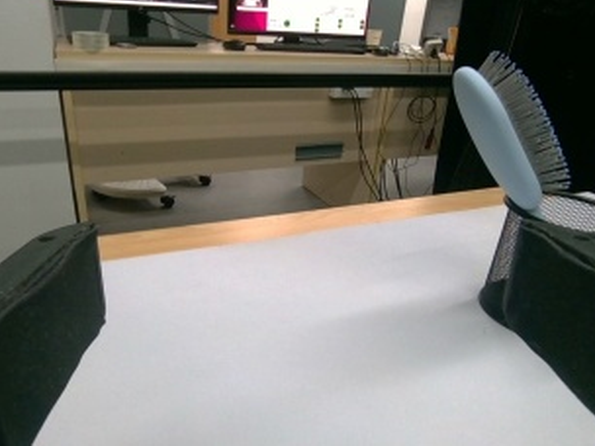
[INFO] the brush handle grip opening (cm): 2.7
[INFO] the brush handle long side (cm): 11.6
